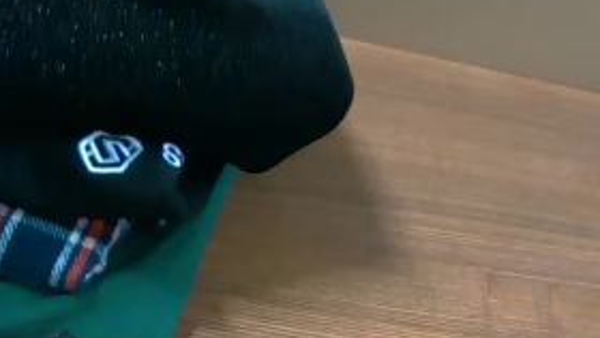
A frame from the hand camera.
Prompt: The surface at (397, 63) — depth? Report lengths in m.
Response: The depth of the surface at (397, 63) is 0.592 m.

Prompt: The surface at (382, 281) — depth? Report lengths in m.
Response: The depth of the surface at (382, 281) is 0.369 m.

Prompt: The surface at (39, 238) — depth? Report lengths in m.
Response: The depth of the surface at (39, 238) is 0.300 m.

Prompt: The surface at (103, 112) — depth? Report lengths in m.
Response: The depth of the surface at (103, 112) is 0.285 m.

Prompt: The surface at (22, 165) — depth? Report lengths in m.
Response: The depth of the surface at (22, 165) is 0.292 m.

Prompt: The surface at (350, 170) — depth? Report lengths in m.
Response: The depth of the surface at (350, 170) is 0.449 m.

